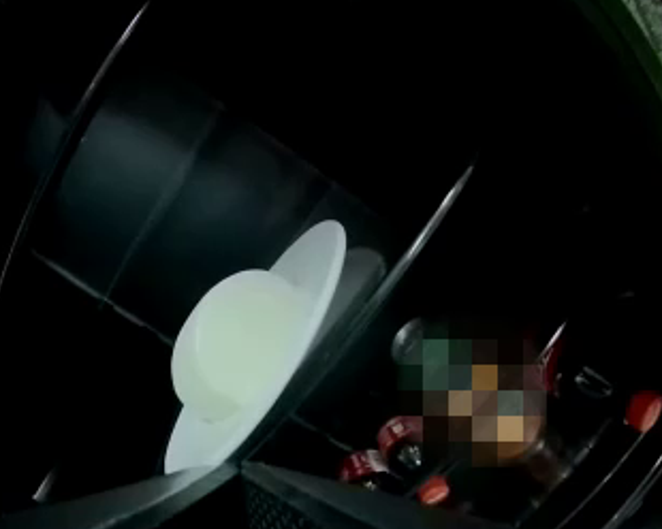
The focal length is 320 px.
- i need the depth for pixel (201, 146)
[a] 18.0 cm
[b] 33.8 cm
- [b]
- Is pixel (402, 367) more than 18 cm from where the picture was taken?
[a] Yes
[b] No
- [a]
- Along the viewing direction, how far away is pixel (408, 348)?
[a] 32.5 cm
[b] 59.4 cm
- [a]
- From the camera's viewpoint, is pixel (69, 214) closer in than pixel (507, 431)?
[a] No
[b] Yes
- [a]
